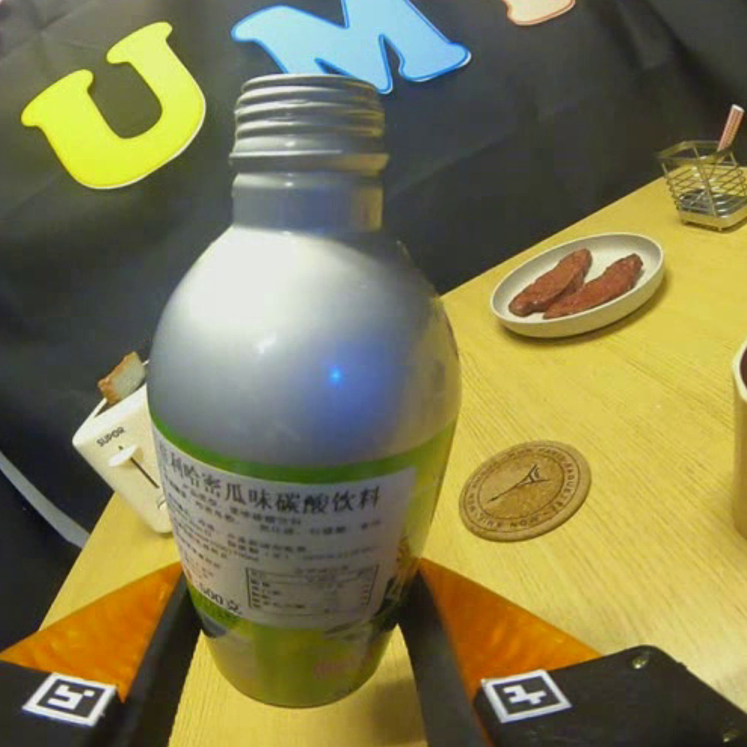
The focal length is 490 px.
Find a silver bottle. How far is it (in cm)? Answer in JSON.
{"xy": [304, 384], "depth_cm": 7.3}
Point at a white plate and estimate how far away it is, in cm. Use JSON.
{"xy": [530, 323], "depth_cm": 44.6}
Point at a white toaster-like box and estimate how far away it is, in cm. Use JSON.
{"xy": [122, 451], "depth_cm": 43.5}
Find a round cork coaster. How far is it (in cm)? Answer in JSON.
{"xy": [524, 491], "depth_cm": 29.4}
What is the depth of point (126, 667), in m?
0.081
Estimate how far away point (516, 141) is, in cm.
69.8
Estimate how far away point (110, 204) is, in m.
0.713
